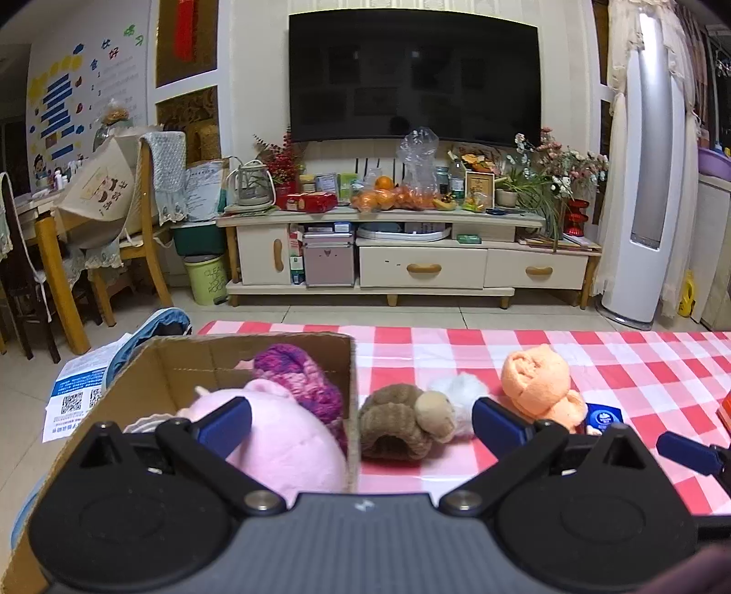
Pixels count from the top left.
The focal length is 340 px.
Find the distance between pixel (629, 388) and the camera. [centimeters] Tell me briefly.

Estimated at 34.5cm.

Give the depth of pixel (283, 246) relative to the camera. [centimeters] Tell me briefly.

It's roughly 137.3cm from the lens.

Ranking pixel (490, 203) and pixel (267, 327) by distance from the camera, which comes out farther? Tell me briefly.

Pixel (490, 203) sits farther back.

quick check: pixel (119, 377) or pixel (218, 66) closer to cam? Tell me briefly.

Should be pixel (119, 377).

